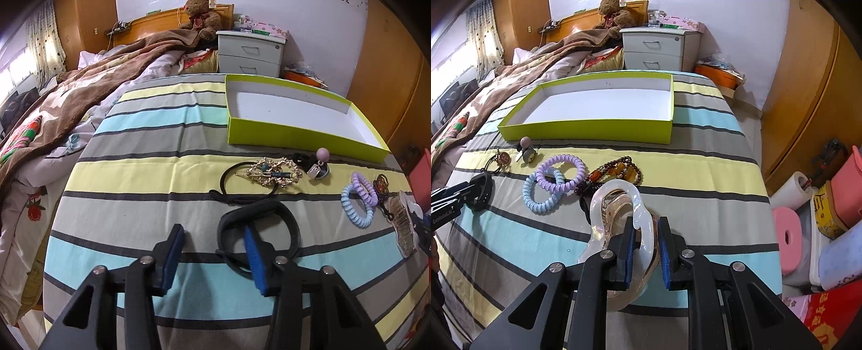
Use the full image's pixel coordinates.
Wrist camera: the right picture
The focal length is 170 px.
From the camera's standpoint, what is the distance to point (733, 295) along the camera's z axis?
0.050 m

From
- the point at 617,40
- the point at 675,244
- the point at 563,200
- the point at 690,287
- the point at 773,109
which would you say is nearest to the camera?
the point at 690,287

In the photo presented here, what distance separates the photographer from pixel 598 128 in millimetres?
174

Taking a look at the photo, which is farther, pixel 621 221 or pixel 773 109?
pixel 773 109

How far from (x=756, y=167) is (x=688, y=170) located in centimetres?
9.0

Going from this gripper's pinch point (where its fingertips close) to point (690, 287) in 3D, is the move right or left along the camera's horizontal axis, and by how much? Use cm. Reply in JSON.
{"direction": "right", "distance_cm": 2.0}

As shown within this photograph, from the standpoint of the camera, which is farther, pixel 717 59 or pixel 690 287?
pixel 717 59

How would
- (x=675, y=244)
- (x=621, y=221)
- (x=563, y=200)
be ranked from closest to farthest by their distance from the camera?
(x=675, y=244) < (x=621, y=221) < (x=563, y=200)

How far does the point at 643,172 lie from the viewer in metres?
0.163

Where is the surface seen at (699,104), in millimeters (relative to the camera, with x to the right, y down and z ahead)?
(87, -123, 237)

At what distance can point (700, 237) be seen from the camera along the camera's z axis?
12.6 cm

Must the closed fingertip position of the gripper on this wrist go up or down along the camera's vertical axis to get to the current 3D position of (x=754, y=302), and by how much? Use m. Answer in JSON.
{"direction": "down", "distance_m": 0.016}

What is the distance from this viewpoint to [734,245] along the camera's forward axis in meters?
0.119

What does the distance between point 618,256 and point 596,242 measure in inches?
1.43

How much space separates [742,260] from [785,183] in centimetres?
67.6

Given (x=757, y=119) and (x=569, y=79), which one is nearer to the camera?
(x=569, y=79)

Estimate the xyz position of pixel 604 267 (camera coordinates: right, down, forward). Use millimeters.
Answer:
(-19, 40, 69)

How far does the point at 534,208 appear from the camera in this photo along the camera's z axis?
135mm

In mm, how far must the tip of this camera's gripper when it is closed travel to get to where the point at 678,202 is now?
36

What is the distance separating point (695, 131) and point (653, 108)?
7.5cm

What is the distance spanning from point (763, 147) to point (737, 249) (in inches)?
37.47

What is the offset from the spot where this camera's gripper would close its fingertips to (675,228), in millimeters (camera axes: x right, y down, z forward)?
(23, 3, 2)

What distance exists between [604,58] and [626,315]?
1.119 meters

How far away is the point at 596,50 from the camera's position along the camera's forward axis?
30.73 inches

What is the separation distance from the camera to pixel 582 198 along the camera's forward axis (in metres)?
0.143

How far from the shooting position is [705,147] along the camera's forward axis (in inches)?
7.15

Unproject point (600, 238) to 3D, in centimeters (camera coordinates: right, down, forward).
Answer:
(-3.1, 4.0, 10.6)
